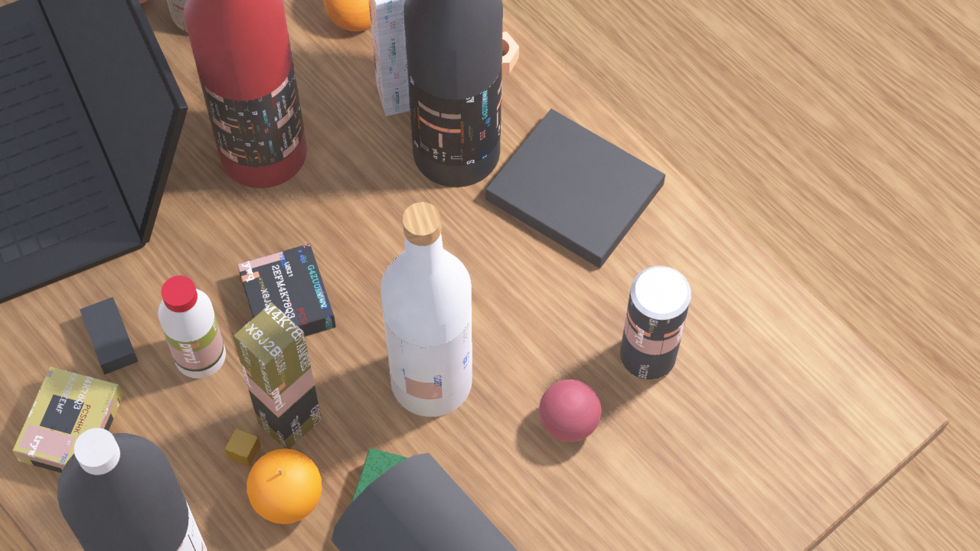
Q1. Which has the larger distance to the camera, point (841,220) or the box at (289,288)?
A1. Point (841,220)

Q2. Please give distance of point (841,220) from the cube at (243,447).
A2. 1.35 m

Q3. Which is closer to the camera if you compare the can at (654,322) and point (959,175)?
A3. The can at (654,322)

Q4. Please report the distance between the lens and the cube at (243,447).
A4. 1.54 m

